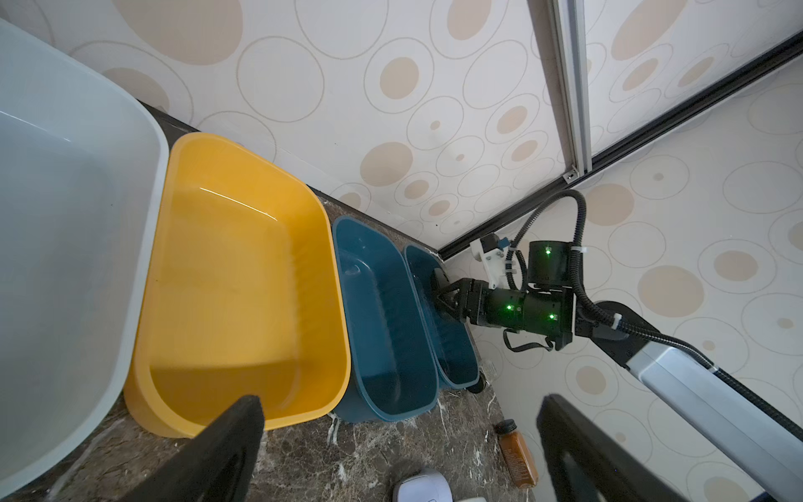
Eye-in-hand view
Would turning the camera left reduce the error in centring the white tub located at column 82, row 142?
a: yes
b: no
a: yes
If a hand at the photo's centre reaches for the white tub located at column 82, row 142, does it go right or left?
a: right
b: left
b: left
